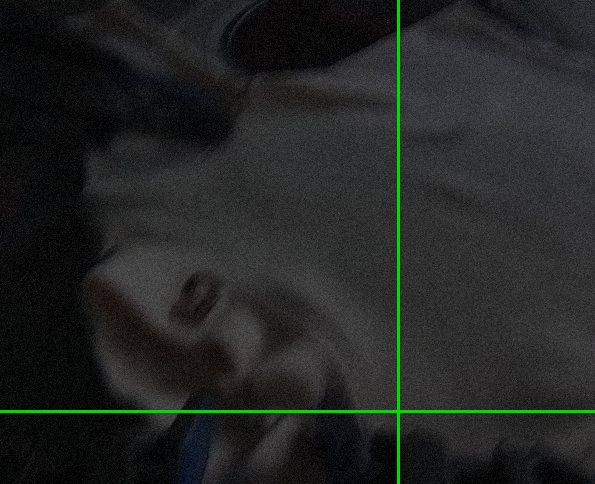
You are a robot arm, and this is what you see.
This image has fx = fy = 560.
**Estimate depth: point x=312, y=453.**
around 156 millimeters

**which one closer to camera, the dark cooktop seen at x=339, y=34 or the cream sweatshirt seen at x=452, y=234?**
the cream sweatshirt

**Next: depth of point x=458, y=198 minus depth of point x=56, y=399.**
around 57 millimeters

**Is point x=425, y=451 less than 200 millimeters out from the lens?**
yes

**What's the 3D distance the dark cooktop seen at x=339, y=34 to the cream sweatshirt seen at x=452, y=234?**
around 227 millimeters

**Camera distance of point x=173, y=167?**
around 264 millimeters

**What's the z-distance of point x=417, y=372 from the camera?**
around 182 millimeters

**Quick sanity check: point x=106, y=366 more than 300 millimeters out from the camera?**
no

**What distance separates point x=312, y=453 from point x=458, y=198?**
around 137 millimeters

